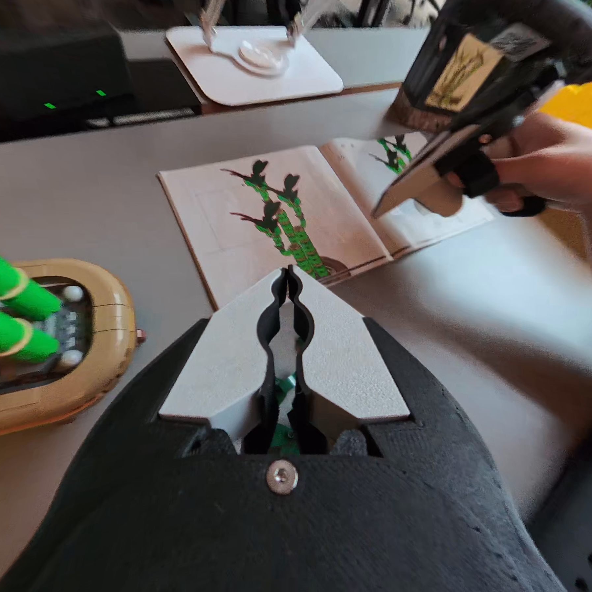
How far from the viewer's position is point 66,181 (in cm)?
23.8

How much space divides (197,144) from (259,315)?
28.4 centimetres

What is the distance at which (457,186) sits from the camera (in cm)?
23.6

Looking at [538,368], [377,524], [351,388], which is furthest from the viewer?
[538,368]

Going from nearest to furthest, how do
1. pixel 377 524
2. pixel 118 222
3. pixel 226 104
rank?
pixel 377 524 → pixel 118 222 → pixel 226 104

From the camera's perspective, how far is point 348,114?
0.388m

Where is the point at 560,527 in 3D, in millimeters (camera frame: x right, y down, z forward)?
(196, 172, 205)

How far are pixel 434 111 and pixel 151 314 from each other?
1.532ft

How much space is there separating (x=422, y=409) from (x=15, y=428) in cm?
18.6

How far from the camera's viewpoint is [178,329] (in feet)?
0.691

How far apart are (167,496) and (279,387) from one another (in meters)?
0.156

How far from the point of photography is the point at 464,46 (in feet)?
1.065

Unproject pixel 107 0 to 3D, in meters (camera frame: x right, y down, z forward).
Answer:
(-1.134, -1.772, 1.528)

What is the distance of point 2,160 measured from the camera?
0.231 m

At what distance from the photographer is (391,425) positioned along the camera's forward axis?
0.064 m

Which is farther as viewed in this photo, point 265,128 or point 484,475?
point 265,128

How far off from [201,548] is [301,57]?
55.9 cm

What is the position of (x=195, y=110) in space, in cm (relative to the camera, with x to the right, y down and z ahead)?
(-12.6, -23.2, 32.3)

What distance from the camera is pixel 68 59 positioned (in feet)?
0.788

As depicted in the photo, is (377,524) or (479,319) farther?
(479,319)

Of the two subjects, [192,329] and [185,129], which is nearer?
[192,329]

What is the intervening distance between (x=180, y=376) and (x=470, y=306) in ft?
1.028

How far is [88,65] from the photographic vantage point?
0.832 feet
